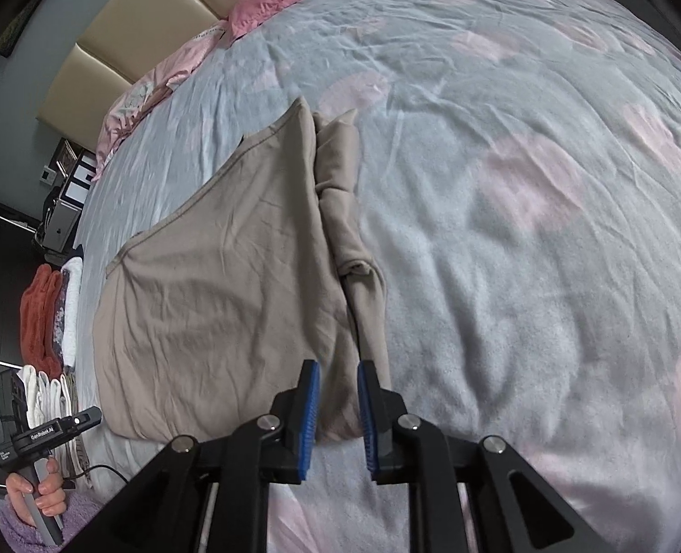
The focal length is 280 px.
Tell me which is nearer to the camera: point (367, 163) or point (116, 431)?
point (367, 163)

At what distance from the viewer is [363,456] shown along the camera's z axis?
5.39 inches

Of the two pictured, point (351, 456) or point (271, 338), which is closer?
point (351, 456)

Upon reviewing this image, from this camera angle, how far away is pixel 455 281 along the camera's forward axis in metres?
0.142

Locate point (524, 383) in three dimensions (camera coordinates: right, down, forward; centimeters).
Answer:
(9.1, 5.1, 11.0)

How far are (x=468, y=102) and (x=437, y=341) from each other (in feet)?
0.581

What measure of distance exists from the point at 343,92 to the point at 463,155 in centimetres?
14.8

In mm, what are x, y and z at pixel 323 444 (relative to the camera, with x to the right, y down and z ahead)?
(-10, 101, 148)

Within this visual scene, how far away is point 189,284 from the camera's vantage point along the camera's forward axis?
0.796 ft

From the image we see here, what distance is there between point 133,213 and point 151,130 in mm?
337

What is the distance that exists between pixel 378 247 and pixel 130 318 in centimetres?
31.9

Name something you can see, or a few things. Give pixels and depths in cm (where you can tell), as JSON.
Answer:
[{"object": "bed cover", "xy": [526, 212], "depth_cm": 13.3}, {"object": "padded headboard", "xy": [125, 42]}]

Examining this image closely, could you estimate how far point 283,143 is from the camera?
236 millimetres

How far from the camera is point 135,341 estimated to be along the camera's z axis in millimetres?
266

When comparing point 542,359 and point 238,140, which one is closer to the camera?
point 542,359

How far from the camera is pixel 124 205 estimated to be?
1.476 feet

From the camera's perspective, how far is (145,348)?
25.1 centimetres

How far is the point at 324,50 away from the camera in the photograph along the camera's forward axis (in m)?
0.290
